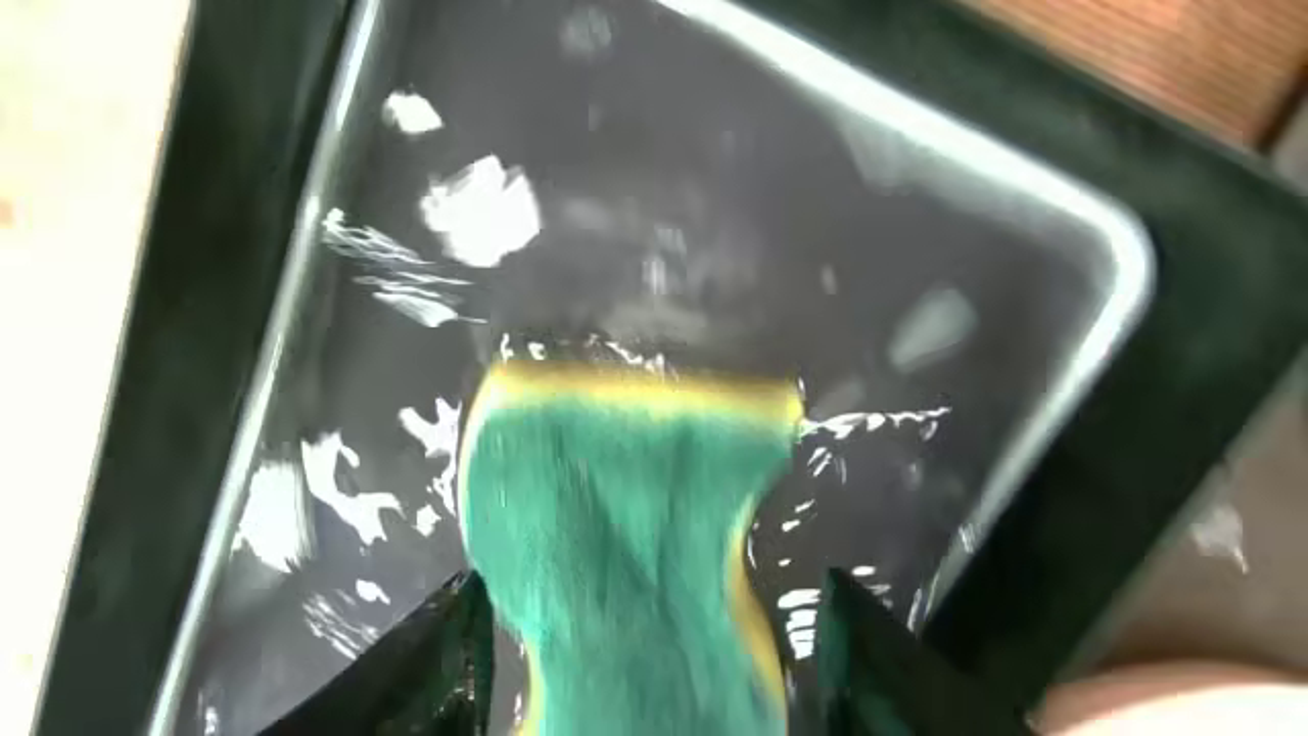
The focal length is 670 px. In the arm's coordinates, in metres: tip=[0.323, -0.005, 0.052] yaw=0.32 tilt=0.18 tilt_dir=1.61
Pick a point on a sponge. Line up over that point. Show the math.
Sponge: pixel (624, 534)
Going straight down, the gripper lands at: (641, 476)
Error right in the image ≈ -0.004 m
Error up in the image ≈ -0.011 m
Image right, in the arm's axes = (cos(yaw), sin(yaw)) = (cos(0.32), sin(0.32)) = (0.949, 0.315)
Image up, in the arm's axes = (-sin(yaw), cos(yaw)) = (-0.315, 0.949)
Move = error right * image right + error up * image up = -0.004 * (0.949, 0.315) + (-0.011) * (-0.315, 0.949) = (0.000, -0.012) m
Target = tip + move = (0.323, -0.005) + (0.000, -0.012) = (0.323, -0.017) m
Distance to move = sqrt(0.000^2 + (-0.012)^2) = 0.012 m
Already lined up (within 0.02 m)? 0.012 < 0.02, so yes
